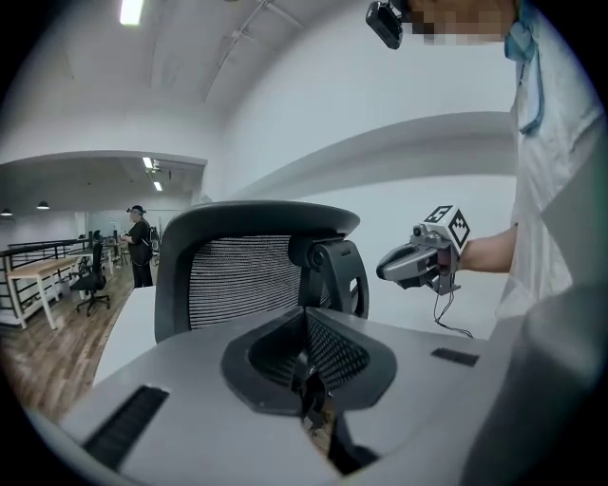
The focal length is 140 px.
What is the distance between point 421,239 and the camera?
0.214 m

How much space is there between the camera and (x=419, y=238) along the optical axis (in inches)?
8.62

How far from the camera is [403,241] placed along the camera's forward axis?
52.9cm

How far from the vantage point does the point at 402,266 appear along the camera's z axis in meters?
0.184
